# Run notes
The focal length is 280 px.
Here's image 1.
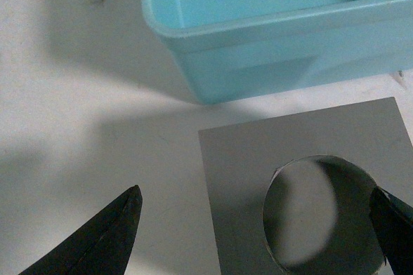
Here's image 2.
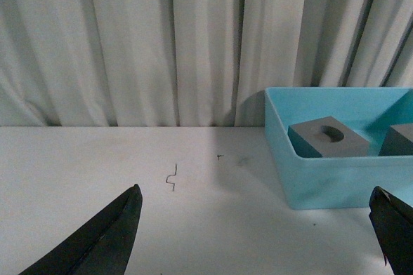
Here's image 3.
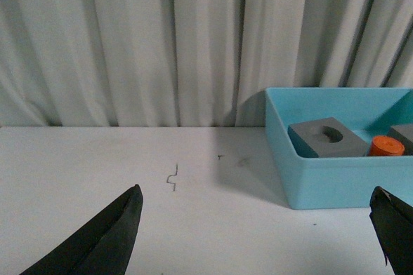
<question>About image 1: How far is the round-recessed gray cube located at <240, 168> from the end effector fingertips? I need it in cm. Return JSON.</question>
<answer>{"estimate_cm": 1.3}</answer>
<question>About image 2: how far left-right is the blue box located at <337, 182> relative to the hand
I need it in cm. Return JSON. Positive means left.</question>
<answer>{"left_cm": -14.7}</answer>
